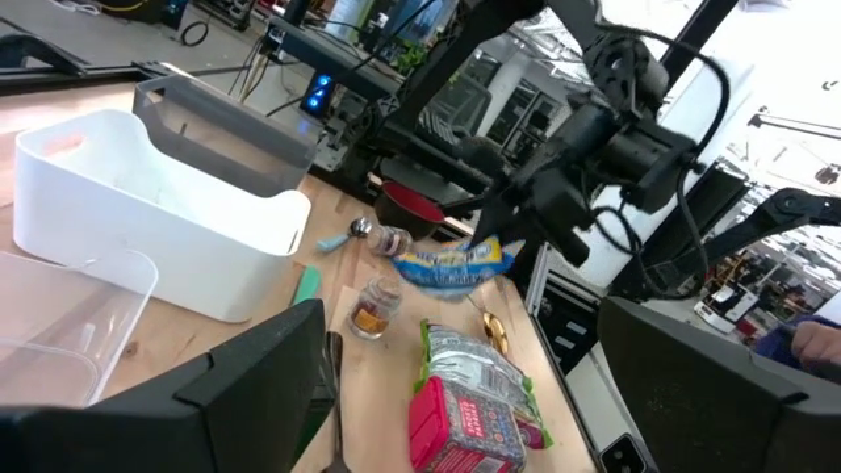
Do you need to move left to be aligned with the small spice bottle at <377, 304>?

Yep.

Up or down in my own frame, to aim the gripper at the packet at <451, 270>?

To aim directly at the packet at <451, 270>, the end effector must shift, in its own frame, down.

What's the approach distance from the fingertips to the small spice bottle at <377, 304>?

0.278 meters ahead.

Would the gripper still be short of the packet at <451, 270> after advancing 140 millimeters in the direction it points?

Yep.

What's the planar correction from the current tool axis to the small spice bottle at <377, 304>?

Go 0.057 meters to the left and 0.148 meters down.

